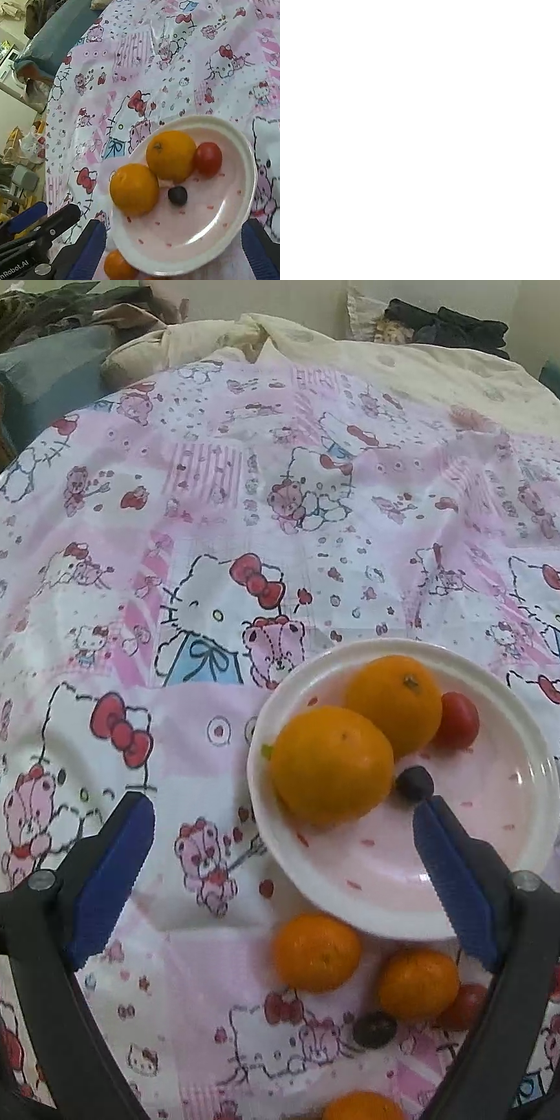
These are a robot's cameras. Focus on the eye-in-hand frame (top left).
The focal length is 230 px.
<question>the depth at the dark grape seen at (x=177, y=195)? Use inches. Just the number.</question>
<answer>10.5</answer>
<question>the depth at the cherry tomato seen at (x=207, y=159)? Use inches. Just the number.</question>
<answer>10.1</answer>
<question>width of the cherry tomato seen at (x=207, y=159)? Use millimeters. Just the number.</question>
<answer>32</answer>
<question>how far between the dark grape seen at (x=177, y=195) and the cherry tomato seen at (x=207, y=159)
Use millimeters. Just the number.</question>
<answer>54</answer>
